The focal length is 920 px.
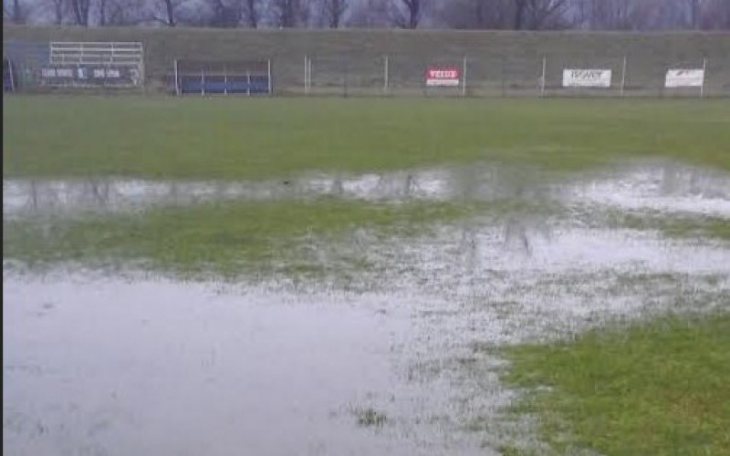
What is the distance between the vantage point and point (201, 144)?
72.4 ft

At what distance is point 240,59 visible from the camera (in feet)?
172

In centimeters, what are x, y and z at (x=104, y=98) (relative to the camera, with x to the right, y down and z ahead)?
(-1205, -597, 4247)

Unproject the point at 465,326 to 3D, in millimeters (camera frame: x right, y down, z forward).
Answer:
(850, 827, 7742)

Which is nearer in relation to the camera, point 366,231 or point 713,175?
point 366,231

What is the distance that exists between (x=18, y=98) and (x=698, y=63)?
3804cm

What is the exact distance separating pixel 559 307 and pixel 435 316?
1.20 metres

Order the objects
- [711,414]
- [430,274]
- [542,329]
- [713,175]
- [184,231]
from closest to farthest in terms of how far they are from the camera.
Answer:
[711,414] → [542,329] → [430,274] → [184,231] → [713,175]

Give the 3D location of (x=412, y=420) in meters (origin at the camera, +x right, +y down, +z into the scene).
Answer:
(0.30, 1.21, 5.75)

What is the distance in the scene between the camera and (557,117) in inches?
1319

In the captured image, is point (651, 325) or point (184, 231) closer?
point (651, 325)

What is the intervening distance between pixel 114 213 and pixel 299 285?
15.4 ft

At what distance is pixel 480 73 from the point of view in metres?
53.0

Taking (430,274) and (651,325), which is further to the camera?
(430,274)

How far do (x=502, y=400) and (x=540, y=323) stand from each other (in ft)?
6.33

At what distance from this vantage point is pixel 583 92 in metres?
51.3

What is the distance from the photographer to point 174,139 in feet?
76.6

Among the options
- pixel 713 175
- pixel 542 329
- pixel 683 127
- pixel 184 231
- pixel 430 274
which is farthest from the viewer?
pixel 683 127

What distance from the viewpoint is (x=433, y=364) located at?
267 inches

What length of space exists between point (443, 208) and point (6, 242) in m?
6.02

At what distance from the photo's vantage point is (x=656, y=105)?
42.8 meters

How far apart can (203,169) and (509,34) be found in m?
41.3

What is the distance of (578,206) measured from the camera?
546 inches
